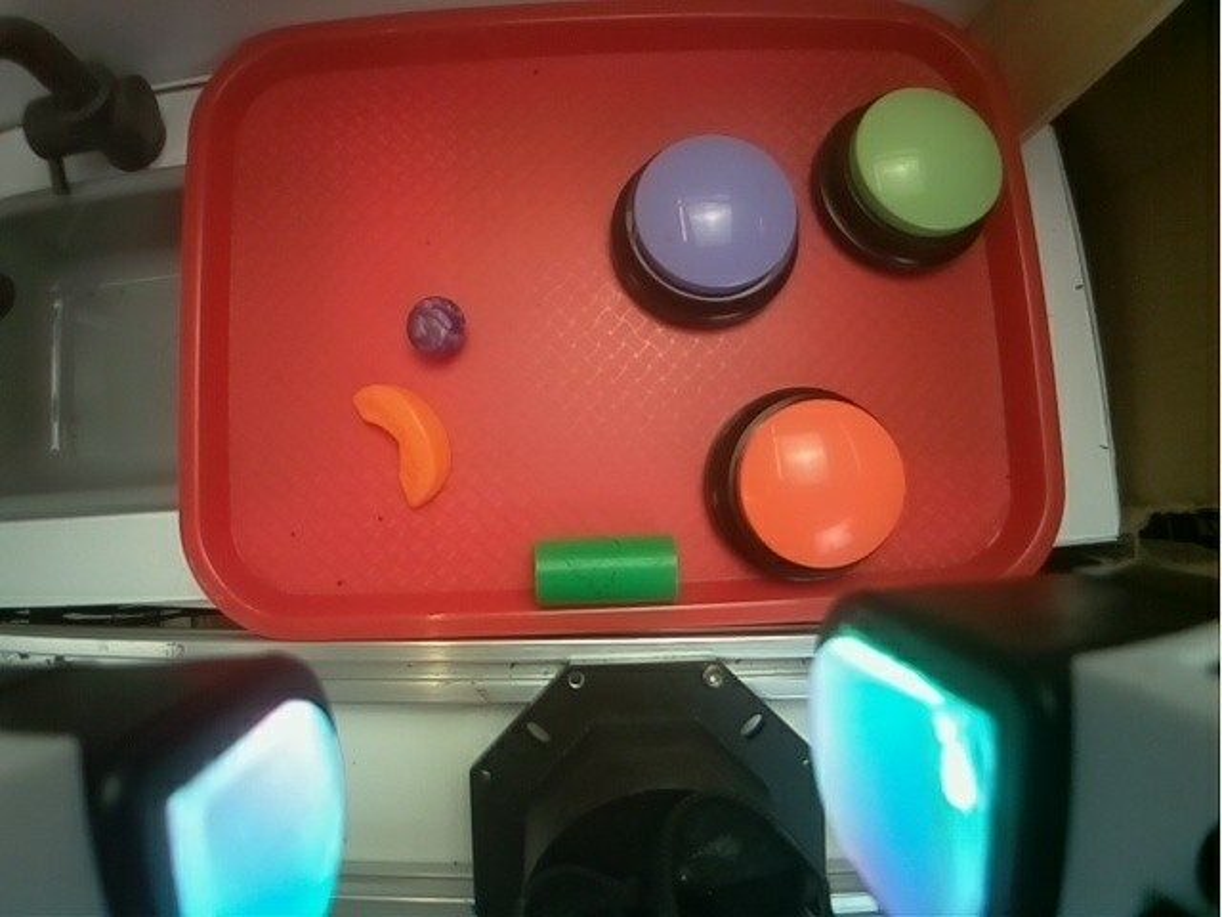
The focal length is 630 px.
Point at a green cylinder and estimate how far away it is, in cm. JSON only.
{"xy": [606, 572], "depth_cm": 25.9}
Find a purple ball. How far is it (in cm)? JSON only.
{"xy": [440, 325], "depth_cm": 27.6}
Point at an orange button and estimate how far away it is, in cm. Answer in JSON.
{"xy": [821, 482], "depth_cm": 25.2}
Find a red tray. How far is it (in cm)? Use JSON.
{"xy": [571, 75], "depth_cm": 30.2}
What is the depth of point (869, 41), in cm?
29.9
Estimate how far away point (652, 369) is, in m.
0.289
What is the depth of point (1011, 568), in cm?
27.2
